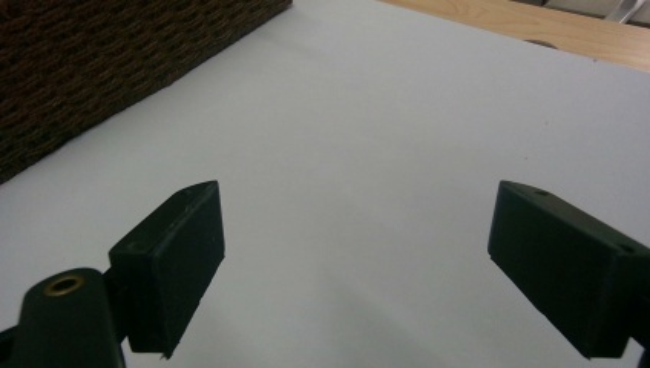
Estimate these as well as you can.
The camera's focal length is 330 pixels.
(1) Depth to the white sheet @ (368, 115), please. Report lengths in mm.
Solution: That's 282mm.
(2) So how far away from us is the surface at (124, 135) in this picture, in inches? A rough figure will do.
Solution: Estimated at 12in.
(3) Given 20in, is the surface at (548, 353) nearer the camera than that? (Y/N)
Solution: Y.
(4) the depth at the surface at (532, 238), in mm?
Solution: Close to 84mm.
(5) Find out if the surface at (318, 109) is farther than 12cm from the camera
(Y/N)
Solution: Y.
